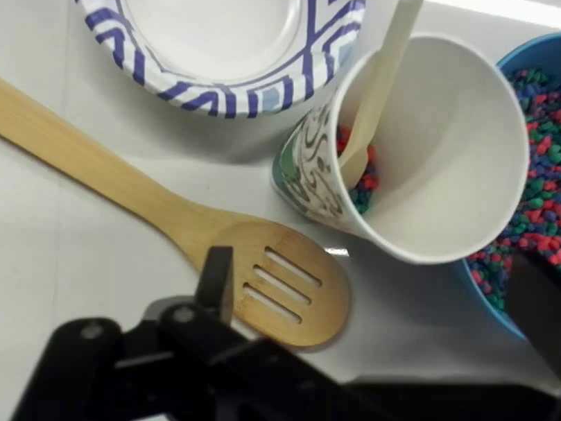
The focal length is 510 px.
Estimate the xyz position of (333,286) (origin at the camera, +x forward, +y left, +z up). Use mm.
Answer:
(296, -31, -45)

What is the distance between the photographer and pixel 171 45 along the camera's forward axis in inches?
10.61

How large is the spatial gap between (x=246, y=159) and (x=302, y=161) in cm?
6.9

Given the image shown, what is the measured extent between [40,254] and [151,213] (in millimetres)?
57

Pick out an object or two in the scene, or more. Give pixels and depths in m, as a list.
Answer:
- wooden slotted spatula [34,126]: 0.246 m
- patterned paper bowl [222,29]: 0.280 m
- patterned paper coffee cup [451,147]: 0.240 m
- pale spoon [381,86]: 0.198 m

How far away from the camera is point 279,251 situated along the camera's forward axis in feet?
0.941

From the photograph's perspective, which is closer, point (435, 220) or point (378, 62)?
point (378, 62)

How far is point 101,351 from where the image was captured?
0.099 m

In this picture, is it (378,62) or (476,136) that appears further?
(476,136)

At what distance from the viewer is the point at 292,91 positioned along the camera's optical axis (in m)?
0.251

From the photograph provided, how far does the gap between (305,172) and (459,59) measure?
0.255 ft

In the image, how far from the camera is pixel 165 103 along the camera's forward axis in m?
0.272

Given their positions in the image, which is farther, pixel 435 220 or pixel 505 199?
pixel 435 220

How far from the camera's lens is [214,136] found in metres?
0.280

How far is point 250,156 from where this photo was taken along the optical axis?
11.29 inches

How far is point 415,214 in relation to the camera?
252 mm

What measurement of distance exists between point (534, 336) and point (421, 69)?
12.4cm

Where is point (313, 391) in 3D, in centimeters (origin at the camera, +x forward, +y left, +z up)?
(8.3, -0.5, -3.0)
